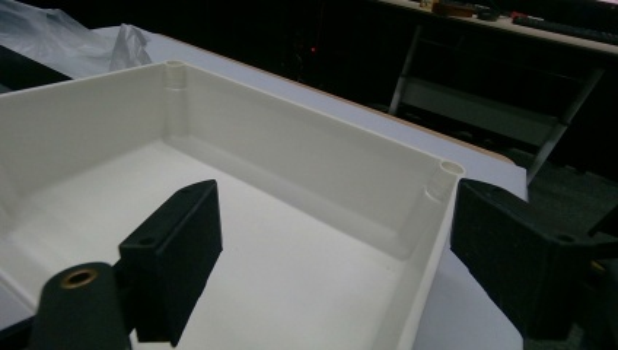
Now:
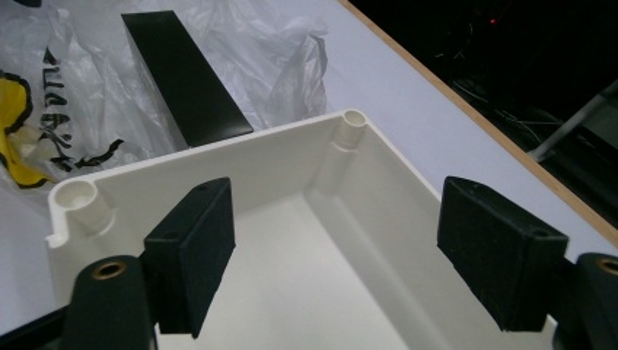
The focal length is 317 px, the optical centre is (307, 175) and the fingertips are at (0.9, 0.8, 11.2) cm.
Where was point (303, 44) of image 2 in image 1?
[121, 30]
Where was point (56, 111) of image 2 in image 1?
out of view
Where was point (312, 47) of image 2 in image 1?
[129, 29]
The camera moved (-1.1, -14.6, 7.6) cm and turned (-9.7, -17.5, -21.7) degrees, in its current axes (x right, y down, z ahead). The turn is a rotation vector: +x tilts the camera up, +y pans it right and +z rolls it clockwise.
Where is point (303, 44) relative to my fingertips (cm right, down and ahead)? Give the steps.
Match in image 1: (121, 30)
Lens distortion: small
Without the rotation = (121, 30) rotated by (9.7, 17.5, 21.7) degrees = (294, -65)
Parallax in y = -65 − 44 = -109 px
Pixels from centre = -65 − 175 = -240 px
Depth = (focal length × move down − pixels from centre × move ahead) / parallax = (317 × (-14.6) − (-240) × 7.6) / (-109) = (-4628.2 − (-1824)) / (-109) = -2804.2 / (-109) = 25.7 cm
Right of the camera = (x − centre x) × depth / focal length = (303 − 307) × 25.7 / 317 = -0.3 cm
Down from the camera = (y − centre y) × depth / focal length = (44 − 175) × 25.7 / 317 = -10.6 cm
Offset = (right, down, depth) − fingertips = (-0.3, -10.6, 25.7) − (0.9, 0.8, 11.2) = (-1.2, -11.4, 14.5) cm
Between the fingers? no
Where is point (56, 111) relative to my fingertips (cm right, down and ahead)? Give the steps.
Match in image 1: out of view, so can't triangulate
Depth by eye ≈ 24.0 cm
Right of the camera ≈ -19.2 cm
Down from the camera ≈ -4.9 cm
Offset = (right, down, depth) − fingertips = (-19.2, -4.9, 24.0) − (0.9, 0.8, 11.2) = (-20.1, -5.7, 12.8) cm
Between the fingers? no
